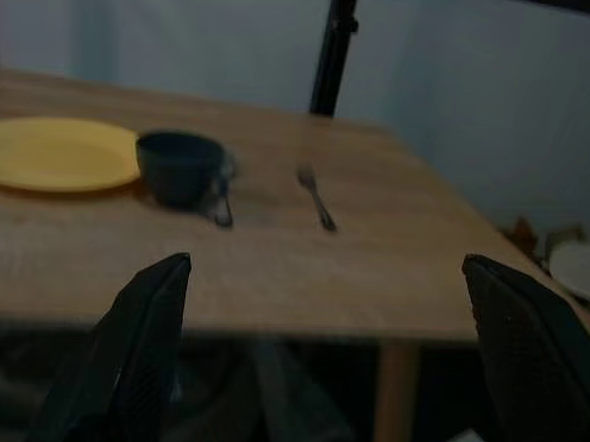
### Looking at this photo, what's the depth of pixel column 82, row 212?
46.1 centimeters

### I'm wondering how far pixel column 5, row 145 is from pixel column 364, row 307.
43.8 centimeters

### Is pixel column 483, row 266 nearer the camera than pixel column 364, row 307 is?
yes

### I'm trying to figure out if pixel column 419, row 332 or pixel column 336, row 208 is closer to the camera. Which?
pixel column 419, row 332

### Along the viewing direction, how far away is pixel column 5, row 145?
53.5 centimeters

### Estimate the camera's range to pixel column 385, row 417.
60.6 centimeters

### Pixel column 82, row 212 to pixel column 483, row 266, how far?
43.6 centimeters

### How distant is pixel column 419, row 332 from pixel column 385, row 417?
24.3 centimeters

